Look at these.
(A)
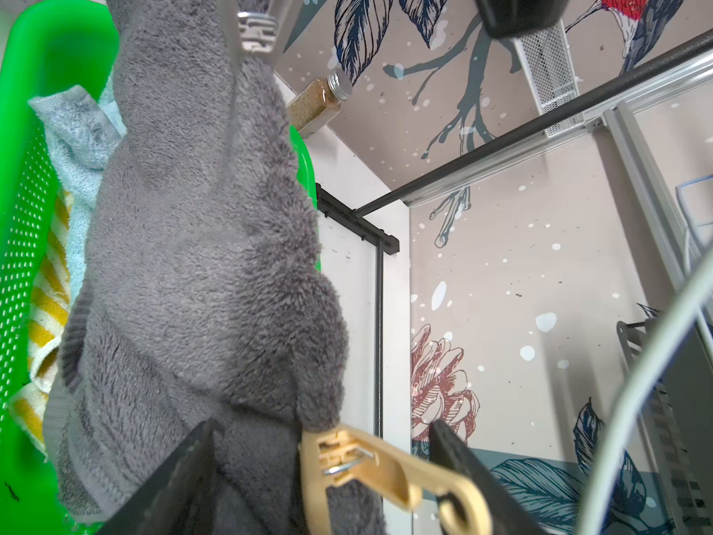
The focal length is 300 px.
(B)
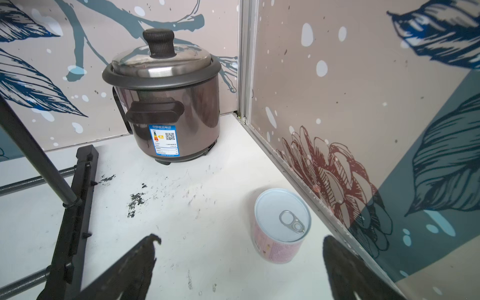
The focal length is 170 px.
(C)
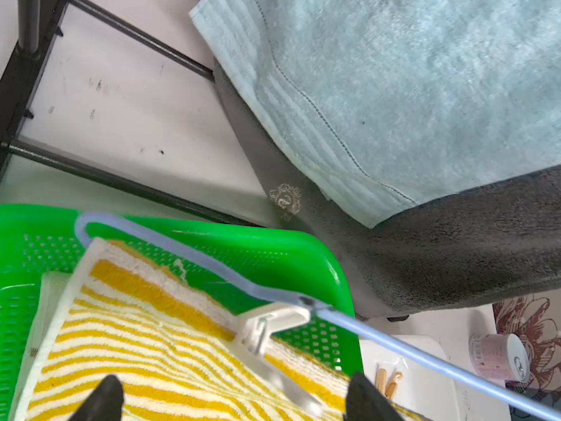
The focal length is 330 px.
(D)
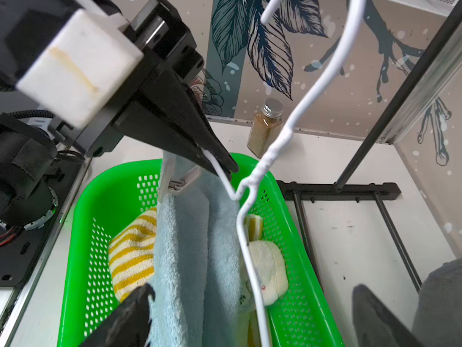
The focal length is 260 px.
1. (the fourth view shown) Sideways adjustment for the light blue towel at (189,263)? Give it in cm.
6 cm left
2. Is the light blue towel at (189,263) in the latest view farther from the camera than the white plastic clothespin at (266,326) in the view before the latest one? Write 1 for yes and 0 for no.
1
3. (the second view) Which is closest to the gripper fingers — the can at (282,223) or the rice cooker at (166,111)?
the can
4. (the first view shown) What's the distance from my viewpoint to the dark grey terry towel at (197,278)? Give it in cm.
11 cm
